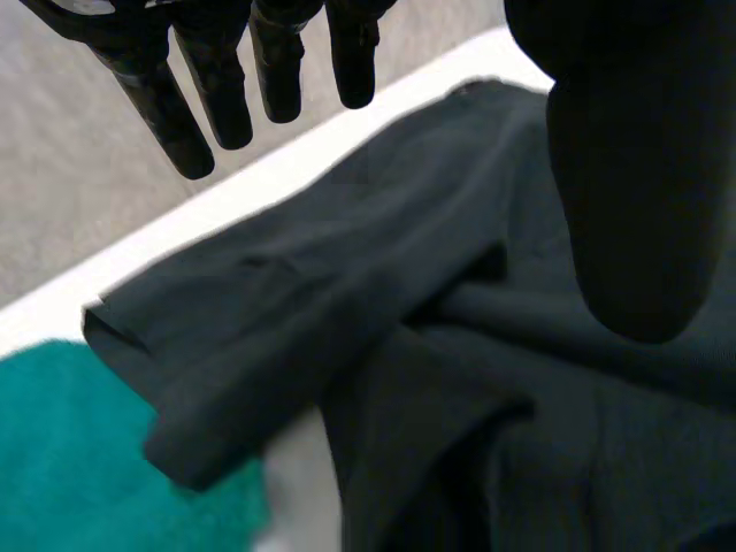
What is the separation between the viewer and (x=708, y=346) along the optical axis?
206mm

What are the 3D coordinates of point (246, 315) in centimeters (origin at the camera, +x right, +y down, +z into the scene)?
(-8.2, 2.4, 30.3)

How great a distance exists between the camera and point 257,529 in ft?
0.69

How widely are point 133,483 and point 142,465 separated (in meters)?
0.01

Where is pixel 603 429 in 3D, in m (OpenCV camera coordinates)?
(0.107, 0.068, 0.205)

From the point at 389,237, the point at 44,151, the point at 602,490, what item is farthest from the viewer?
the point at 44,151

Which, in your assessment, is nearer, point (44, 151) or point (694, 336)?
point (694, 336)

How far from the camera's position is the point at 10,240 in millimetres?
513

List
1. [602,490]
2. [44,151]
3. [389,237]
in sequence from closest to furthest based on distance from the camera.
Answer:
[602,490] < [389,237] < [44,151]

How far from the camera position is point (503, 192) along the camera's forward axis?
32.0cm

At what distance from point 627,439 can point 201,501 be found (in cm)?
20.0

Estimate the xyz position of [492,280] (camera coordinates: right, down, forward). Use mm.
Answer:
(79, 0, 287)

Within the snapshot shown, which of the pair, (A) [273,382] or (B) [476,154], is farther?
(B) [476,154]

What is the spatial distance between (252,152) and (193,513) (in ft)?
1.76

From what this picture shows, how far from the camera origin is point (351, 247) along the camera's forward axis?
320 mm

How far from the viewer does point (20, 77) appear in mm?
479

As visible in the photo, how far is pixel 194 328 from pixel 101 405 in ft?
0.23

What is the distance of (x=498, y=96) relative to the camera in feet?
1.39

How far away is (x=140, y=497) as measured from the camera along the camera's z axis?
22.4 centimetres

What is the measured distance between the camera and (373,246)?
31.5cm

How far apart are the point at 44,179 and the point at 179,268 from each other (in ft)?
0.99

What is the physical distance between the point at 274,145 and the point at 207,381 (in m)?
0.49

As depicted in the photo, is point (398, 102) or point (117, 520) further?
point (398, 102)
